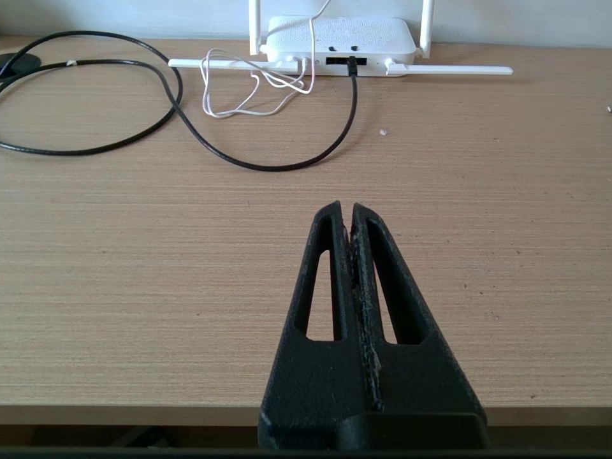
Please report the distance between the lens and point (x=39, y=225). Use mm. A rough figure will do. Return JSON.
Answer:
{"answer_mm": 371}
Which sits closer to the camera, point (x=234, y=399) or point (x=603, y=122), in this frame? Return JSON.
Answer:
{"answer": "point (x=234, y=399)"}
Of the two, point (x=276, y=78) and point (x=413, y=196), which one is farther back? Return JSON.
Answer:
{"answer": "point (x=276, y=78)"}
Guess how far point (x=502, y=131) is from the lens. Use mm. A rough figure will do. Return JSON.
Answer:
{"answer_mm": 460}
